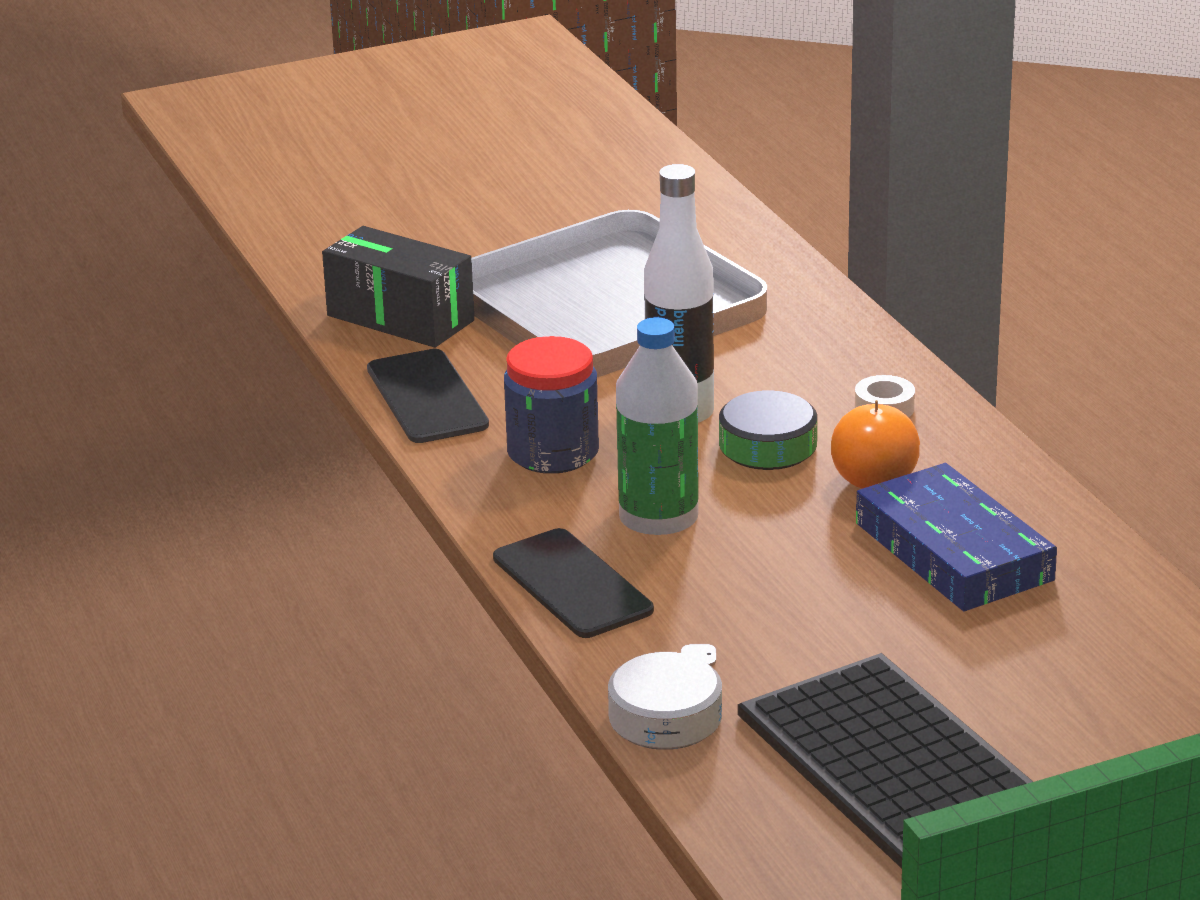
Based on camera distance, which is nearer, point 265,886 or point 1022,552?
point 1022,552

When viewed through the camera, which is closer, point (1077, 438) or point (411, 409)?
point (411, 409)

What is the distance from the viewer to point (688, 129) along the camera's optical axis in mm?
5171

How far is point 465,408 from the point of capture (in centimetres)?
263.5

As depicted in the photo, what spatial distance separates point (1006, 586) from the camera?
235.9cm

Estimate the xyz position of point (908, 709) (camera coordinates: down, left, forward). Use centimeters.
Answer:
(19.3, -22.9, 220.7)

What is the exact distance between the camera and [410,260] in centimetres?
275.5

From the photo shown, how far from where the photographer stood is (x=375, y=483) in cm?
415.7

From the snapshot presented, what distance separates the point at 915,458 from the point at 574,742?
121.3cm

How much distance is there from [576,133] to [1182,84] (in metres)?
2.396

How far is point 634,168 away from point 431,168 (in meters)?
0.211

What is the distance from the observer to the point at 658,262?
2.550 m

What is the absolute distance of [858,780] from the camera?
83.98 inches

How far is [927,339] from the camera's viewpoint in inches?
155.36

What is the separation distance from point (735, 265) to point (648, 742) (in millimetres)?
752

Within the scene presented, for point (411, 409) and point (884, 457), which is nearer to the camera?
point (884, 457)

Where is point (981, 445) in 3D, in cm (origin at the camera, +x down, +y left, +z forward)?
(-0.4, -33.0, 257.3)

